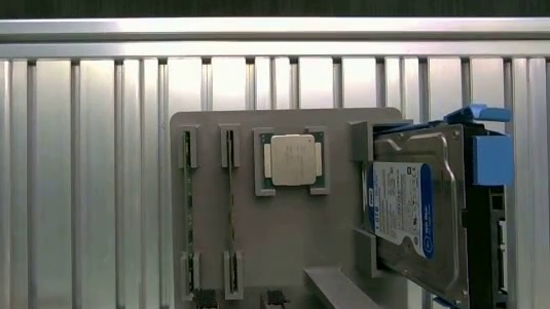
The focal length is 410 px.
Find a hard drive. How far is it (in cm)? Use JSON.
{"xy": [434, 218], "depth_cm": 23.9}
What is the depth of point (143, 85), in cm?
36.8
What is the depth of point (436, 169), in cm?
23.7
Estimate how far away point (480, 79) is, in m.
0.37
